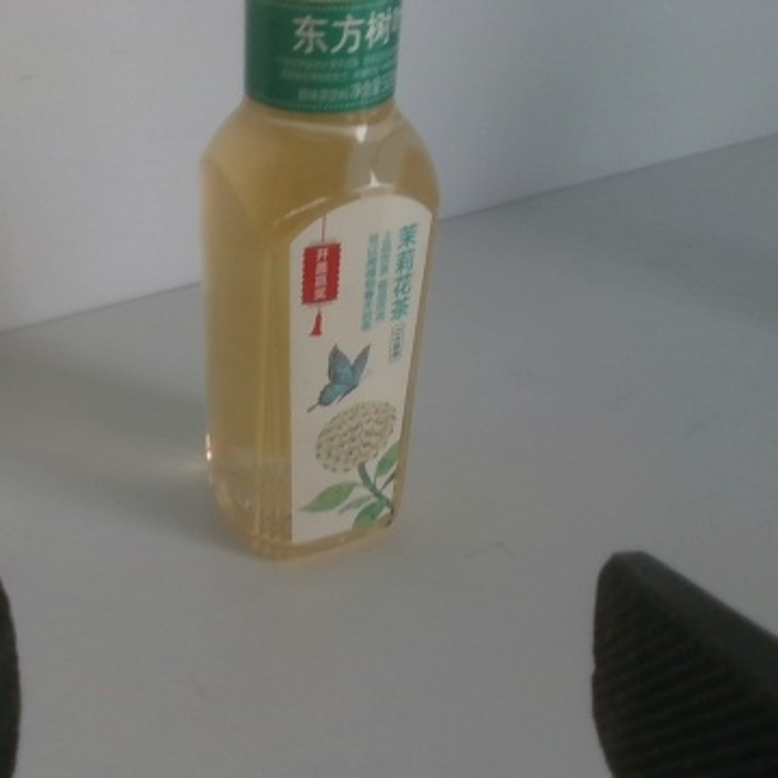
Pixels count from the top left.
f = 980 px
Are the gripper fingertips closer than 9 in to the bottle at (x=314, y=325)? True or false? true
